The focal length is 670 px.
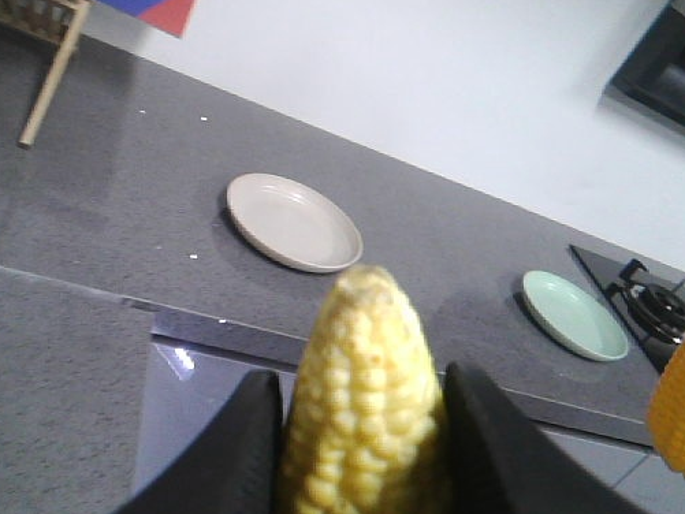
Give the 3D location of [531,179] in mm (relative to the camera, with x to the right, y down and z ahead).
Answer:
(402, -165, 1426)

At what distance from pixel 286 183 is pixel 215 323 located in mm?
323

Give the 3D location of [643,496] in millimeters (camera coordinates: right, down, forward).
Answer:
(505, 403, 1137)

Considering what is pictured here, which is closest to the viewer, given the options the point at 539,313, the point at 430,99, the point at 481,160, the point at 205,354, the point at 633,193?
the point at 205,354

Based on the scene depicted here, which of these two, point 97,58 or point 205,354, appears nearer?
point 205,354

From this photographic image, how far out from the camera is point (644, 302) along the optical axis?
1287 millimetres

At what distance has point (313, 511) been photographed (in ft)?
0.343

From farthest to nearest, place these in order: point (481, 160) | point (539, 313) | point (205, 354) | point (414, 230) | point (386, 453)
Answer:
1. point (481, 160)
2. point (414, 230)
3. point (539, 313)
4. point (205, 354)
5. point (386, 453)

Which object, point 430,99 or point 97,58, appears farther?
point 430,99

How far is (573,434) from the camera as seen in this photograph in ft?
3.285

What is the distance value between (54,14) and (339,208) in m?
0.457

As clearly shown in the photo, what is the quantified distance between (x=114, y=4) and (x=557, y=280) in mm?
829

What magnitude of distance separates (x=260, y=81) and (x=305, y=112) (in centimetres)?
10.3

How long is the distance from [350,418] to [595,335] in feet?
3.610

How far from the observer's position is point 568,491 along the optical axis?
0.256ft

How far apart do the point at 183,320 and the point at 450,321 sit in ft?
1.314

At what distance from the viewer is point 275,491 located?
10.4cm

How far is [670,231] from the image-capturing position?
1590 mm

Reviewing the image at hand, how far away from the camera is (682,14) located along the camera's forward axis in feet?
3.960

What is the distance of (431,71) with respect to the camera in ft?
4.038

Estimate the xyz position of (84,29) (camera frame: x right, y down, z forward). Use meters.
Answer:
(-0.415, -0.367, 1.095)

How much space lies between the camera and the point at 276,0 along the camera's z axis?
1109 mm

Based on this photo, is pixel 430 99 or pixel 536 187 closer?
pixel 430 99
